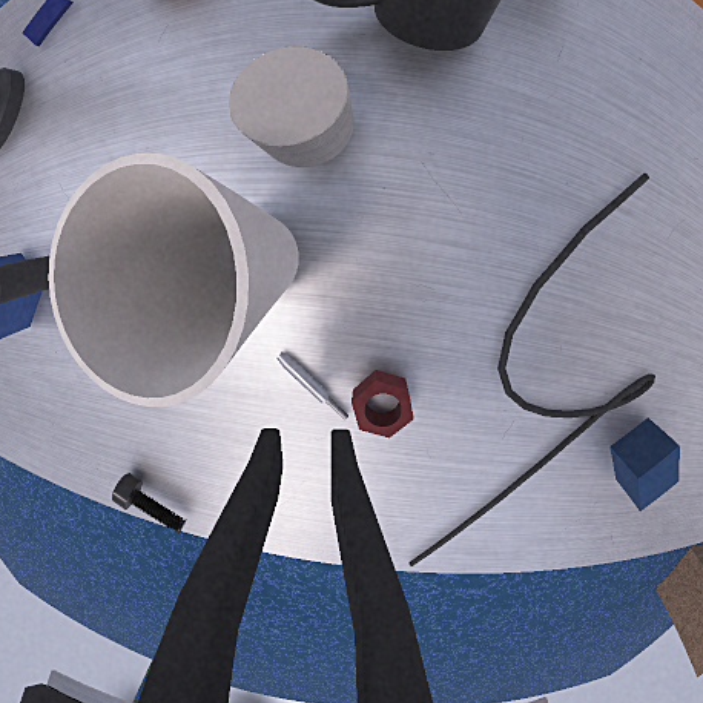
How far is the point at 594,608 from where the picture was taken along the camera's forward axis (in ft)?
5.032

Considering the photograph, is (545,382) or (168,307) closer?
(168,307)

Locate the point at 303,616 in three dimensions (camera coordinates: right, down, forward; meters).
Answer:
(-0.265, 1.566, 1.588)

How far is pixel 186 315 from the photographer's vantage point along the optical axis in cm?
14.1

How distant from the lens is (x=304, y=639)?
170.4 centimetres

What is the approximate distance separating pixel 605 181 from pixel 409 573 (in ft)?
5.591

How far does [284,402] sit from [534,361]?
0.158 m

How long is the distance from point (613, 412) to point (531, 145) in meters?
0.186

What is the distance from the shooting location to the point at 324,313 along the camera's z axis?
0.190m

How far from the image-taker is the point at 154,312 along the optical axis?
0.126 meters

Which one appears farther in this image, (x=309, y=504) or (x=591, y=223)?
(x=309, y=504)

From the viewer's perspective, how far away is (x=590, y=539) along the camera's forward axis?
0.238 meters

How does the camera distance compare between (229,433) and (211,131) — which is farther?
(229,433)

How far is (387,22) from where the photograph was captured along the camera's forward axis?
127 millimetres

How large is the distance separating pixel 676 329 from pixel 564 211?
133 mm

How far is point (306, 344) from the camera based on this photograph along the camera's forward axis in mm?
197

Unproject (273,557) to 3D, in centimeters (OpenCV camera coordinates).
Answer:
(-36.5, 99.2, 140.9)
